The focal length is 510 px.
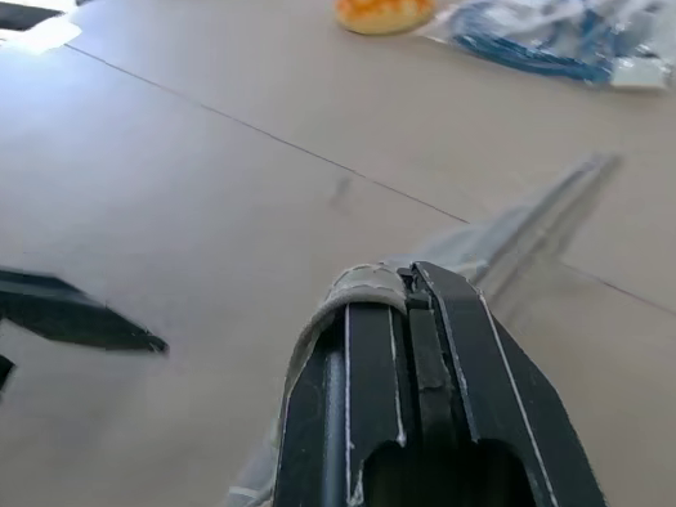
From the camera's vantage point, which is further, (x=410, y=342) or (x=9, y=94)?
(x=9, y=94)

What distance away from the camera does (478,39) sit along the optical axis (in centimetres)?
42.6

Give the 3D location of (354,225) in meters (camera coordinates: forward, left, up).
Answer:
(0.319, -0.011, 0.018)

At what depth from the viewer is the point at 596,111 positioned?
36.4cm

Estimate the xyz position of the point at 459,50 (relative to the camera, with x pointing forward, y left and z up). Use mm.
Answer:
(446, -110, 183)

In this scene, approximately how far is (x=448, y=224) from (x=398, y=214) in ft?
0.11

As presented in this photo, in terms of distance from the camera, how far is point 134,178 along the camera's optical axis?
1.257 ft

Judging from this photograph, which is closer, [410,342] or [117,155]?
[410,342]

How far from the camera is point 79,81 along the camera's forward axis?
505 mm

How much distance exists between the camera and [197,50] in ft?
1.69

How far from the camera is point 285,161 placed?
371 mm

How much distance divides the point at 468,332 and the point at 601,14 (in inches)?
17.03

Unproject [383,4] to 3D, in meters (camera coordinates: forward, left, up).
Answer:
(0.455, -0.042, 0.231)

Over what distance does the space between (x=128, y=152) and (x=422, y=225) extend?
9.92 inches

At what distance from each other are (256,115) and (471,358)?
1.262ft

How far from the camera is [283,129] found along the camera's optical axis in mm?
399

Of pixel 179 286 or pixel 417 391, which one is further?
pixel 179 286

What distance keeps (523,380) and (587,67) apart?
397 mm

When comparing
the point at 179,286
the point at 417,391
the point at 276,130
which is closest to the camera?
the point at 417,391

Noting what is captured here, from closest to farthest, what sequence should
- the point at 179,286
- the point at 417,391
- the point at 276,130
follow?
the point at 417,391 < the point at 179,286 < the point at 276,130

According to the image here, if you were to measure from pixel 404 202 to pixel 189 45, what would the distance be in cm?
33.7

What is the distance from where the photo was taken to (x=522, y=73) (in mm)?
409

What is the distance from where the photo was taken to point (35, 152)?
0.43 meters
